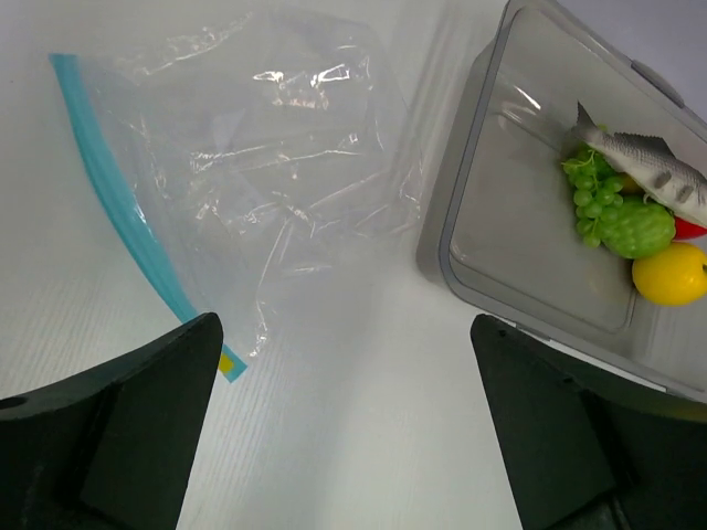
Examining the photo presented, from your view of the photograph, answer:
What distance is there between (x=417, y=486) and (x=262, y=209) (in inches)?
11.91

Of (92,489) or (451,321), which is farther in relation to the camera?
(451,321)

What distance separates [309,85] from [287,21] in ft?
0.201

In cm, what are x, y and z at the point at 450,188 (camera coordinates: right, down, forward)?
(8.0, -6.9, 36.5)

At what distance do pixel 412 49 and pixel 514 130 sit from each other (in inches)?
5.86

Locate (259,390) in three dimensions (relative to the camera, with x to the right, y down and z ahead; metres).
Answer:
(-0.081, 0.103, 0.363)

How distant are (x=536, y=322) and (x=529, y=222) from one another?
14.6 cm

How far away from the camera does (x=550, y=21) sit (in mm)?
413

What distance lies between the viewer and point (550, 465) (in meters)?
0.093

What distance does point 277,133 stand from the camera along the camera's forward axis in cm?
38.3

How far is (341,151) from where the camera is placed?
16.01 inches

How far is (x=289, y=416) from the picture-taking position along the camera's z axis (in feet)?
1.221

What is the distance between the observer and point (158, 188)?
1.120ft

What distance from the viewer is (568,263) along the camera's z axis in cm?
51.5

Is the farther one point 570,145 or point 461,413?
point 570,145

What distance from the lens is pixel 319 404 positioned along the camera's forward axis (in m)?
0.384

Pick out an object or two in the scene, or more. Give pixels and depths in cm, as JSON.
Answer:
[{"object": "bag", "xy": [276, 167], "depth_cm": 38.1}]

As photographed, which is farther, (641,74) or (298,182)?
(641,74)
